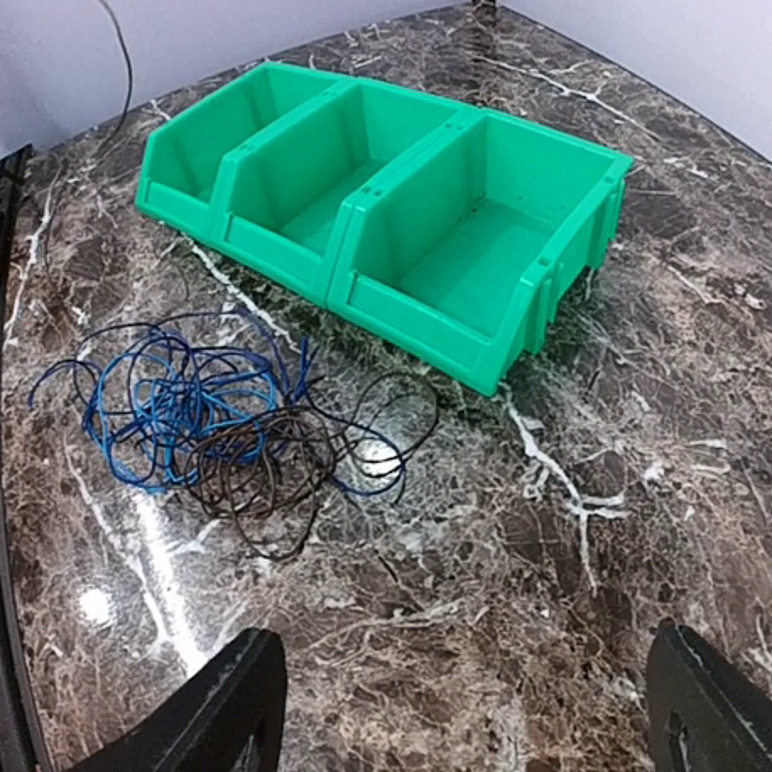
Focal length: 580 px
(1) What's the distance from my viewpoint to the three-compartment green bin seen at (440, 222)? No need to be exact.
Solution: Roughly 16 in
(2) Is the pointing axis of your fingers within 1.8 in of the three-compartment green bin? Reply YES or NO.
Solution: YES
